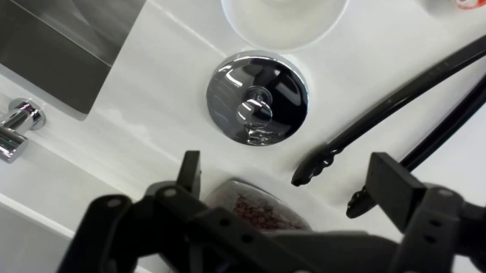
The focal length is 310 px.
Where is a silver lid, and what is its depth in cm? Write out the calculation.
Position in the image: (257, 90)
Edges: (206, 98), (308, 98)
Apparent size = 308 − 206 = 102 px
True size ≈ 12.5 cm
Depth = focal length × true size ÷ apparent size = 310 × 12.5 ÷ 102 = 38.0 cm
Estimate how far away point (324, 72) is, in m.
0.36
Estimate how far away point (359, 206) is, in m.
0.44
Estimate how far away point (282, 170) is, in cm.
46.2
